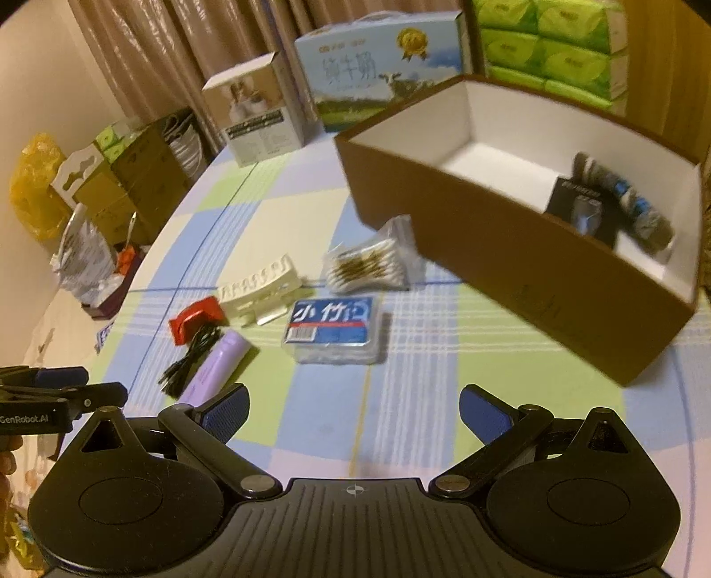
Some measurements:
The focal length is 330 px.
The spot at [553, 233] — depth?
Around 18.3 cm
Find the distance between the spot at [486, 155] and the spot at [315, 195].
Around 26.0 cm
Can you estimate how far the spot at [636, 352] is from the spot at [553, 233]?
Around 11.1 cm
